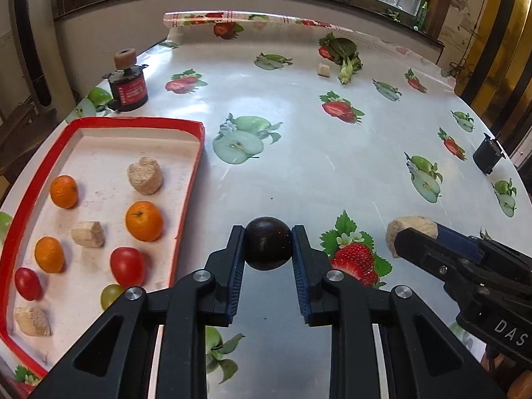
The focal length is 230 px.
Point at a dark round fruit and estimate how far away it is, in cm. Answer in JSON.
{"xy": [268, 242], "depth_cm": 11.0}
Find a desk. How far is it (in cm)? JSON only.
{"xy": [316, 160], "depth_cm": 27.0}
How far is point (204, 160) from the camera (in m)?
0.250
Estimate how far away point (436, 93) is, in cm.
51.5
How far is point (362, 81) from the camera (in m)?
0.447
